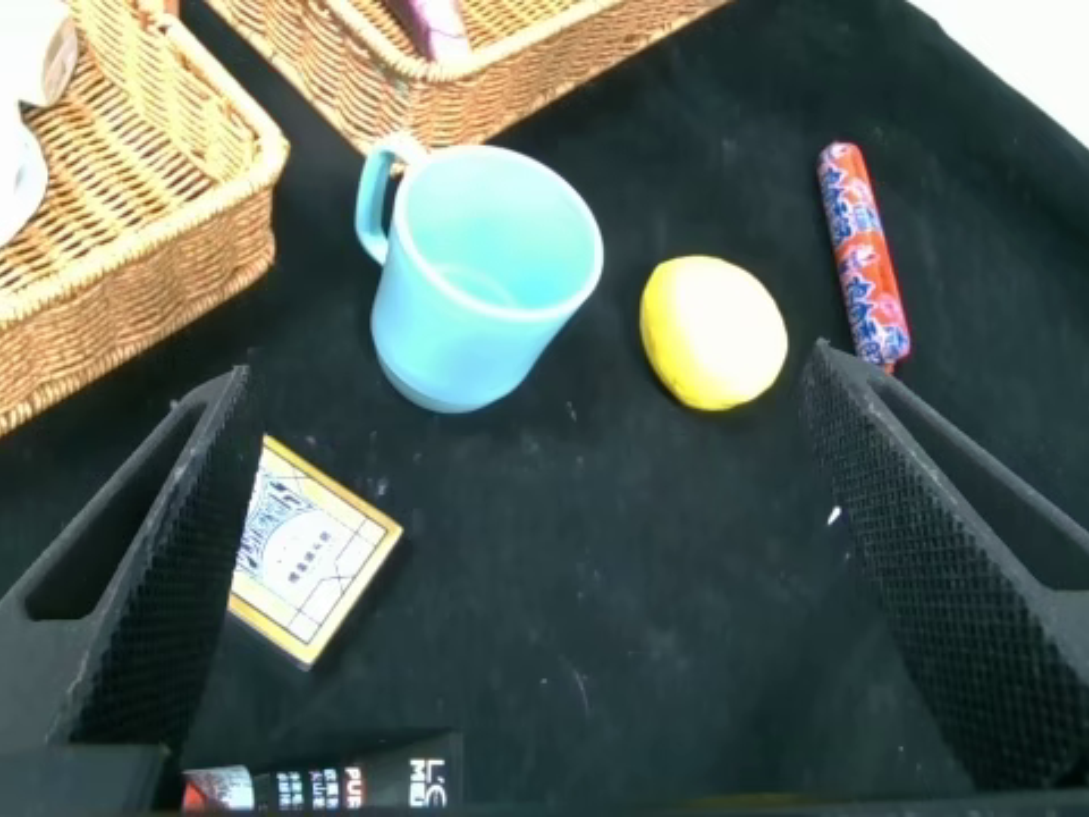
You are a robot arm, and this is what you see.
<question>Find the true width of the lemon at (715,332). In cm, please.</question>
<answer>6</answer>
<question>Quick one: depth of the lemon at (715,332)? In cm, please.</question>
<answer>34</answer>
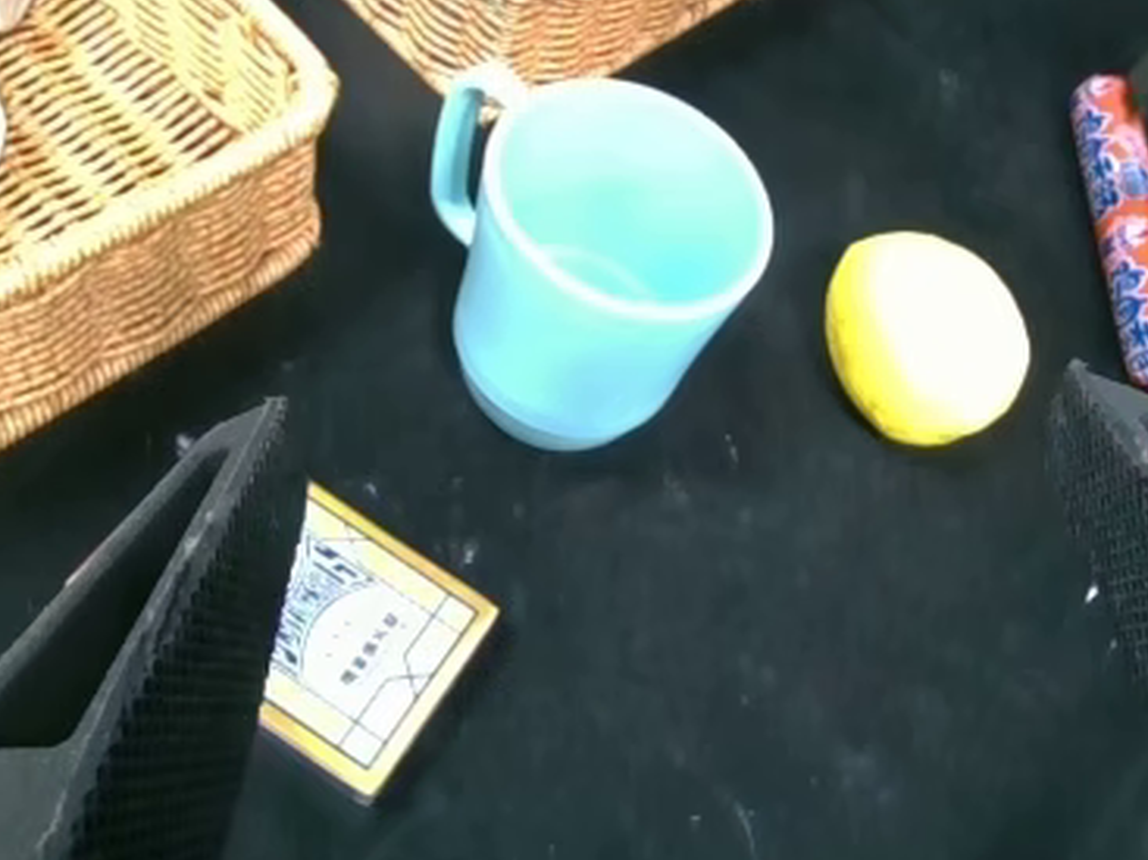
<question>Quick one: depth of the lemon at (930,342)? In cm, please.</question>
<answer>34</answer>
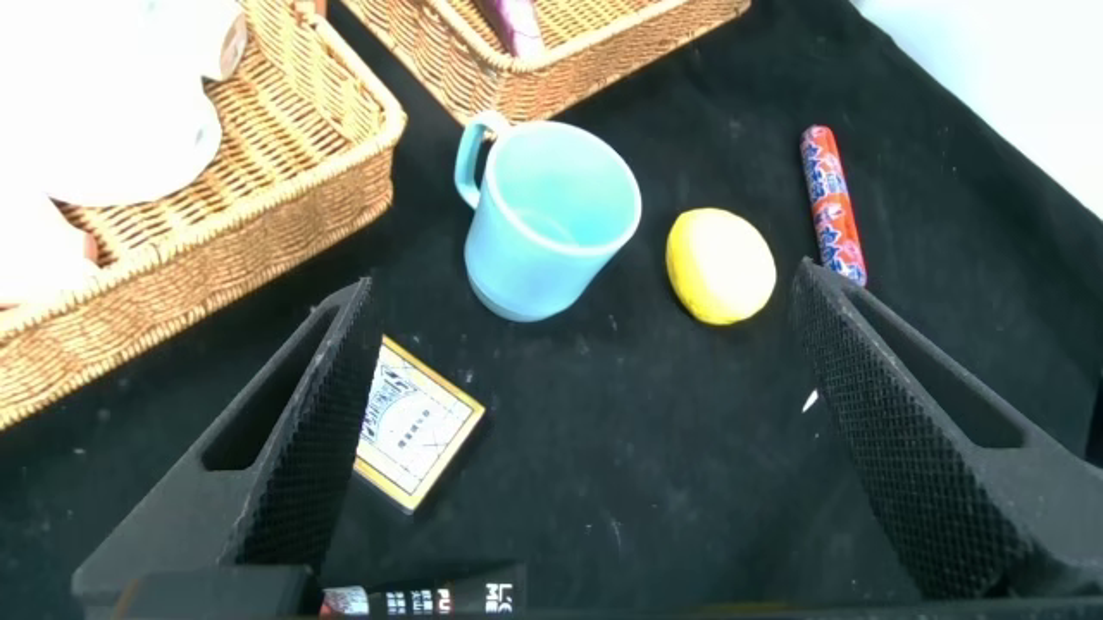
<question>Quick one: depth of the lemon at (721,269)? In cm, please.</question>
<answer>35</answer>
